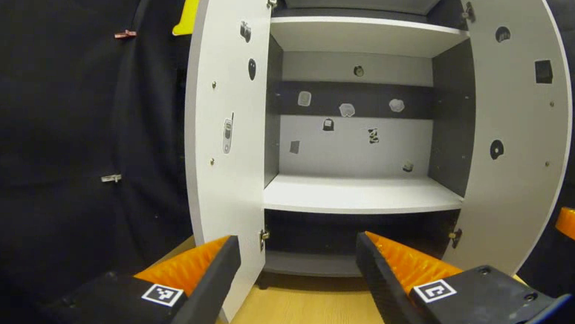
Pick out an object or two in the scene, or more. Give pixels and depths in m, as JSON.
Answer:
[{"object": "shoe cabinet", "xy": [362, 79], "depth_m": 0.643}]

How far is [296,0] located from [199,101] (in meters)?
0.56

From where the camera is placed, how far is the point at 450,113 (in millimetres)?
491

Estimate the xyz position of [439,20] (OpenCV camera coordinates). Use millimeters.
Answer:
(427, -425, 445)

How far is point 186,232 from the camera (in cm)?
94.0

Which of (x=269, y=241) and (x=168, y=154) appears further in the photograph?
(x=168, y=154)

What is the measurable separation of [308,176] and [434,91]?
48.7 centimetres

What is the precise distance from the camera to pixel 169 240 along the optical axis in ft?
3.17

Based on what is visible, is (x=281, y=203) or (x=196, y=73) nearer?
(x=196, y=73)

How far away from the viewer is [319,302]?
19.78 inches

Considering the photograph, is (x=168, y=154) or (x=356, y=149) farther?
(x=168, y=154)

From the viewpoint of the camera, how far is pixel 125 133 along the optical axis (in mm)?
833

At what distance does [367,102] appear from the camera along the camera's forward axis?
2.156ft

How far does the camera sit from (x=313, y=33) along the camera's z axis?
469mm

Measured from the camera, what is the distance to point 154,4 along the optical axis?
0.72m

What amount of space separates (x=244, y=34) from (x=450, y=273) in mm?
377

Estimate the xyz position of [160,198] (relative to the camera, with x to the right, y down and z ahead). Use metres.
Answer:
(-0.540, 0.198, 0.914)

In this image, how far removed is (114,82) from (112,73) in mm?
43
